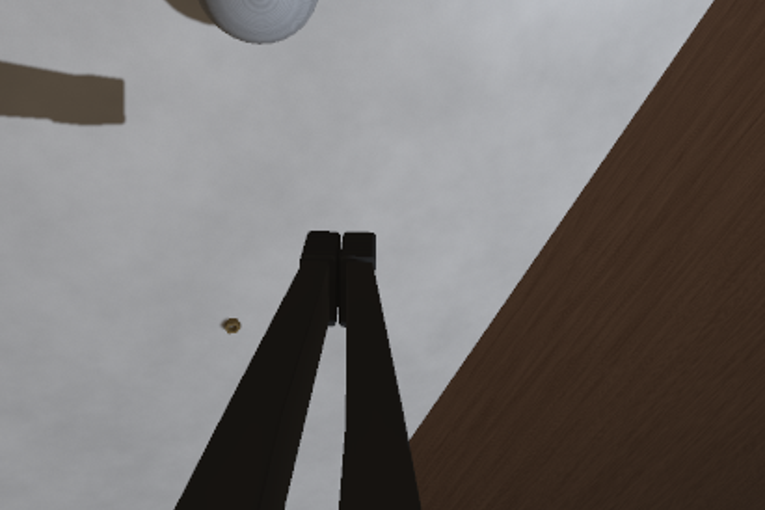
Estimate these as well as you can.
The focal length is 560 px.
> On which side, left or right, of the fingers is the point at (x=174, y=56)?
left
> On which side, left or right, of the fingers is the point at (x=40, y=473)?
left
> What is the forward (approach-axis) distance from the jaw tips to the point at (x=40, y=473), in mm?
173
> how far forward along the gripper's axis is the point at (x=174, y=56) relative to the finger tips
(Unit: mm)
137
